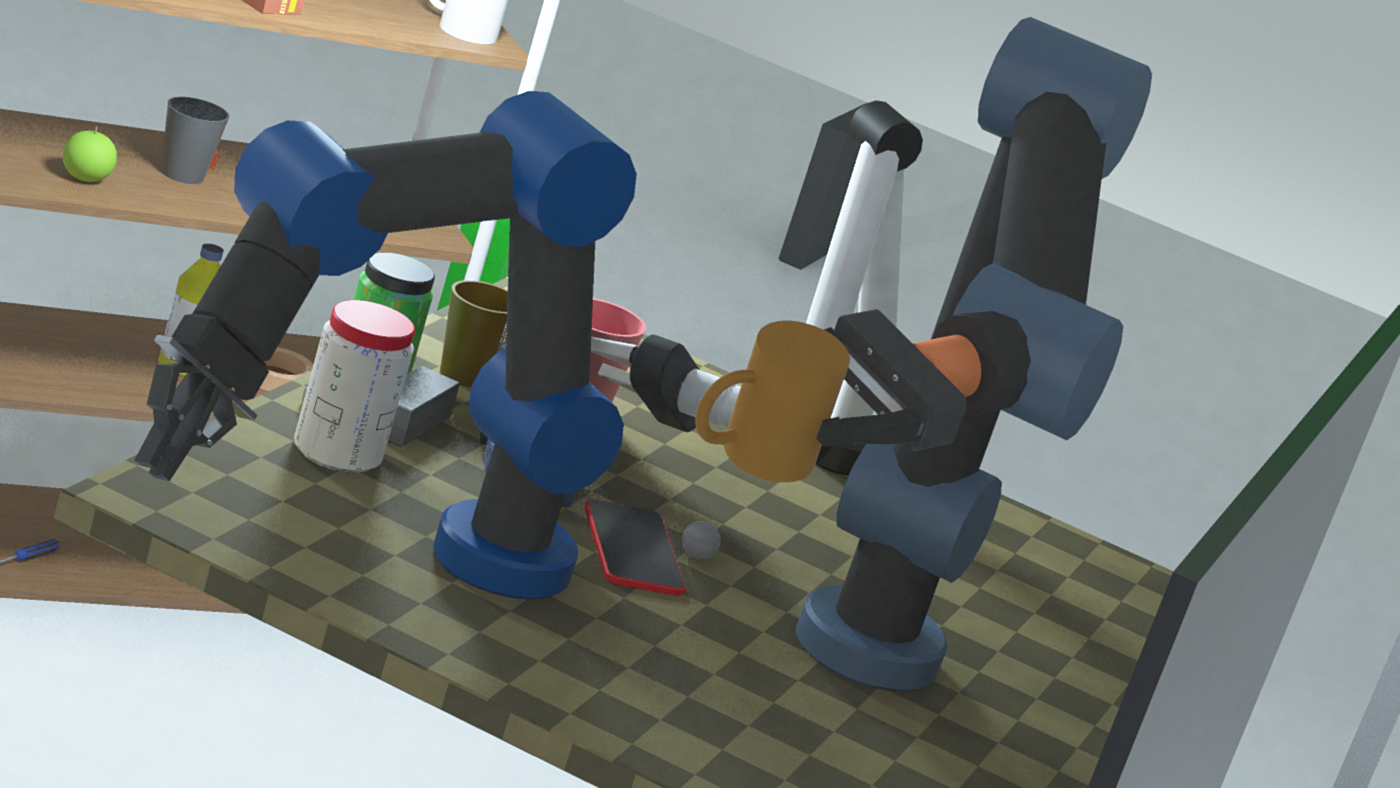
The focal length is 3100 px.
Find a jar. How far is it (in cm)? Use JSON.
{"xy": [355, 386], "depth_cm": 281.1}
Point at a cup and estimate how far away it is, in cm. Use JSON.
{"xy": [472, 329], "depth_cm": 308.4}
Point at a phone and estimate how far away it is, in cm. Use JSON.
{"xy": [634, 547], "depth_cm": 286.8}
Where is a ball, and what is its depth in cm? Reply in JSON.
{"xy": [701, 540], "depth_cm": 288.3}
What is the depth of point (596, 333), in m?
3.058
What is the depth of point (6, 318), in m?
4.232
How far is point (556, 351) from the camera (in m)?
2.641
